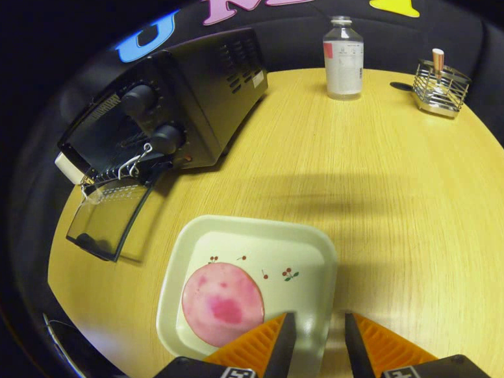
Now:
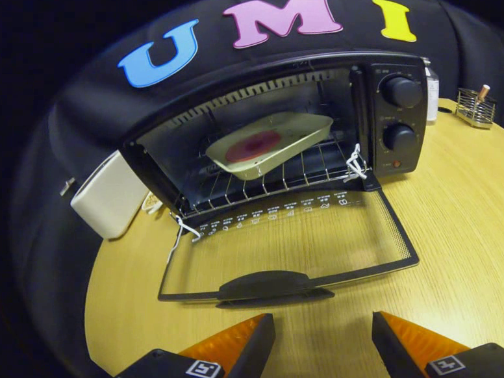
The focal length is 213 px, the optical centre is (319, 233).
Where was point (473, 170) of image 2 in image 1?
[317, 161]
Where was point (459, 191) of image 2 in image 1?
[253, 189]
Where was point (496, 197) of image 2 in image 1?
[303, 207]
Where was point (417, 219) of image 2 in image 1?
[181, 215]
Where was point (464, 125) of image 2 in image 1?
[410, 102]
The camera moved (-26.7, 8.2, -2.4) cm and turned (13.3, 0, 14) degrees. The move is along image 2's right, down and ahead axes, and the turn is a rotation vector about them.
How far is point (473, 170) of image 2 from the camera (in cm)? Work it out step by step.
In image 1: (317, 161)
Lens distortion: too large to triangulate
Depth ≈ 26.5 cm
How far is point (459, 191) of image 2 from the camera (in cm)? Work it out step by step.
In image 1: (253, 189)
Lens distortion: too large to triangulate
Depth ≈ 24.2 cm
